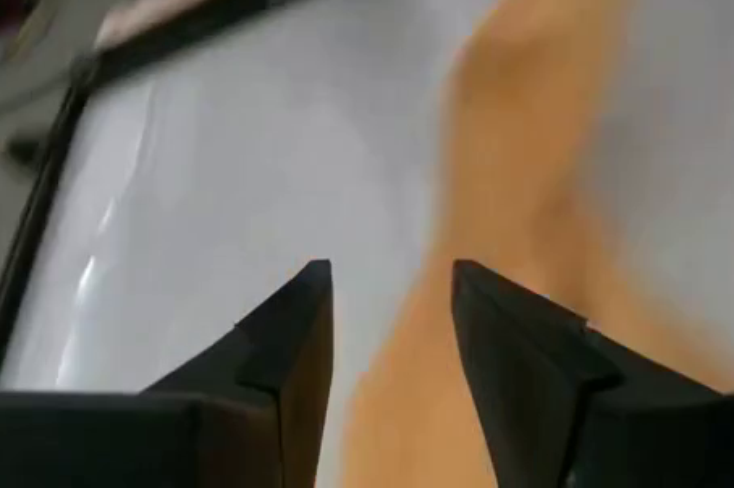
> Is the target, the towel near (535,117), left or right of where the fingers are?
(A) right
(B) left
A
